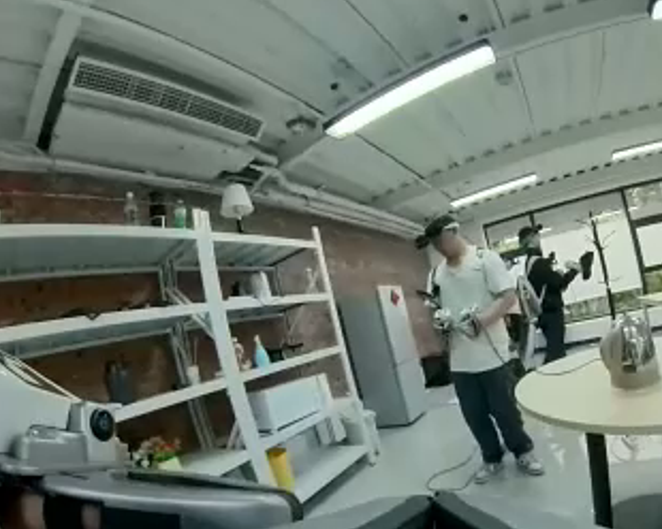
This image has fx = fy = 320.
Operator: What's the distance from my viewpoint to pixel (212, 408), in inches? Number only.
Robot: 89.9
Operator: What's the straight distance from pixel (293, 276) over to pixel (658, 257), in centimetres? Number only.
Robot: 565.8
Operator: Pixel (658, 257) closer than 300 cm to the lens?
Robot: No.
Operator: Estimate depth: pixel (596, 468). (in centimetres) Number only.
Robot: 73.0
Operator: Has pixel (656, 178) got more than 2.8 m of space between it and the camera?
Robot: Yes.
